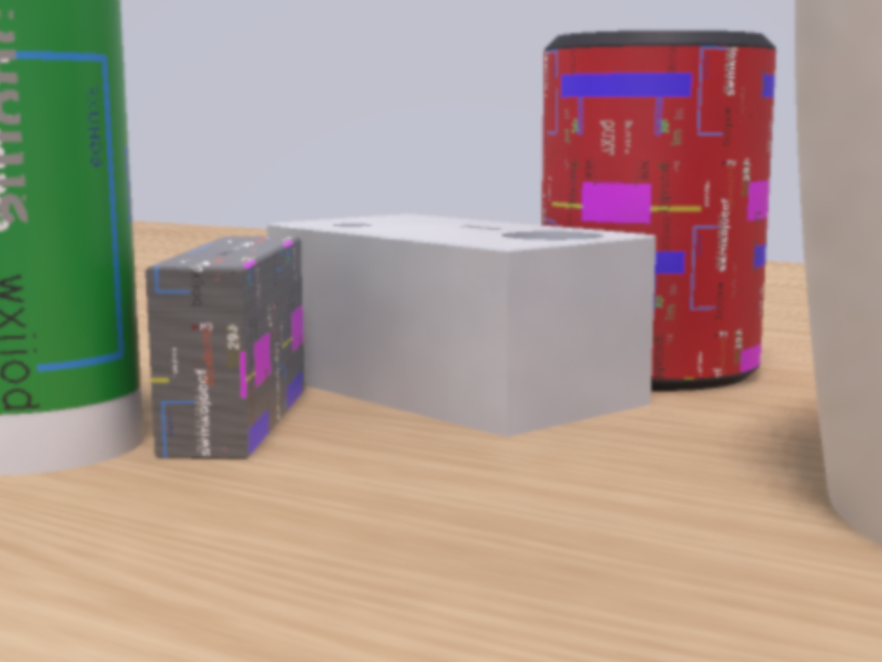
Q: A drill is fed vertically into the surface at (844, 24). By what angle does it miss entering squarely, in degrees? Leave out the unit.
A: 86
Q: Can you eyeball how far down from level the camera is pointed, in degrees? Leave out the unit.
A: 9
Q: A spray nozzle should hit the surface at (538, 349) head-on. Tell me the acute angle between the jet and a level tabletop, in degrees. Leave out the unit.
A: 0
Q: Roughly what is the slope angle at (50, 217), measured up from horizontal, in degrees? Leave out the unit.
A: 90
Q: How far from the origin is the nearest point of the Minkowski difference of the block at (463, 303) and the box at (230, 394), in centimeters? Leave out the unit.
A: 0.6
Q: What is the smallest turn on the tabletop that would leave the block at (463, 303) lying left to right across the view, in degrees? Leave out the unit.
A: 48
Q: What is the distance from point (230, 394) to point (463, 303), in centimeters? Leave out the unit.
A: 7.2
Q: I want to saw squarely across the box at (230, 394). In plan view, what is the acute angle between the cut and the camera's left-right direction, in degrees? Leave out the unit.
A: 4
